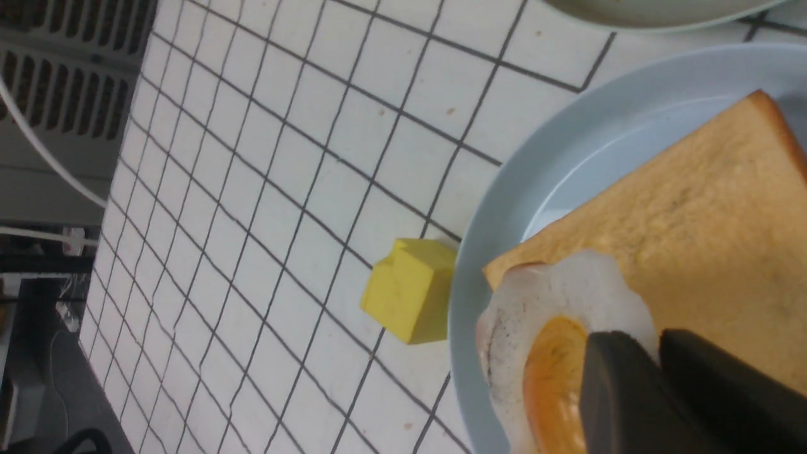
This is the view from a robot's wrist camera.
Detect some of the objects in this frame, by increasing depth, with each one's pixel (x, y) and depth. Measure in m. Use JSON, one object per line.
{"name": "light blue plate", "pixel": [611, 129], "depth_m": 0.222}
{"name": "yellow block", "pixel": [407, 291], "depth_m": 0.248}

